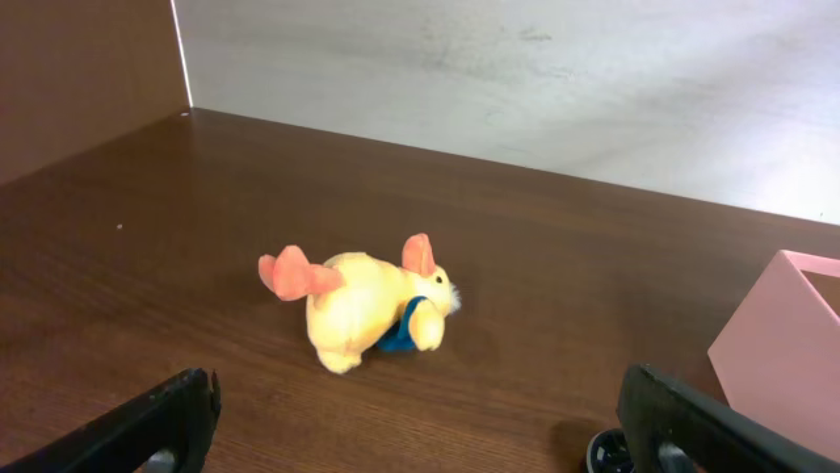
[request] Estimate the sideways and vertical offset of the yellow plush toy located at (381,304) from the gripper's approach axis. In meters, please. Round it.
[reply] The alignment correction needed for the yellow plush toy located at (381,304) in the gripper's frame is 0.03 meters to the left and 0.09 meters down.
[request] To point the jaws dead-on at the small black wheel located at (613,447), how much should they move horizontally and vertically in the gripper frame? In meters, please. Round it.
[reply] It's 0.11 meters to the right and 0.14 meters down.
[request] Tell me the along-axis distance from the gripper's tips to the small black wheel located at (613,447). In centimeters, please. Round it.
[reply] The small black wheel located at (613,447): 9 centimeters.
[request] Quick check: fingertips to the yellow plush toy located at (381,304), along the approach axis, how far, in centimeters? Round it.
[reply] About 16 centimeters, forward only.
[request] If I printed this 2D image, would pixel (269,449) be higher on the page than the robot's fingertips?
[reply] No.
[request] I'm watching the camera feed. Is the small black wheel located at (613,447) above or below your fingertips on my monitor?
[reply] In the frame, the small black wheel located at (613,447) is below the fingertips.
